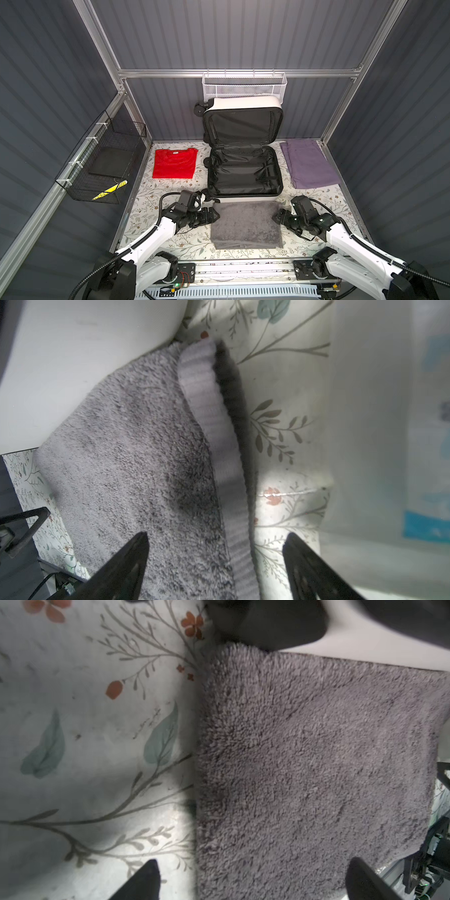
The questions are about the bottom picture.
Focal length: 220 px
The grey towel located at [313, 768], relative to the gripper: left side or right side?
right

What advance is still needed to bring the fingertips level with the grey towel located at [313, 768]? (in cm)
6.3cm

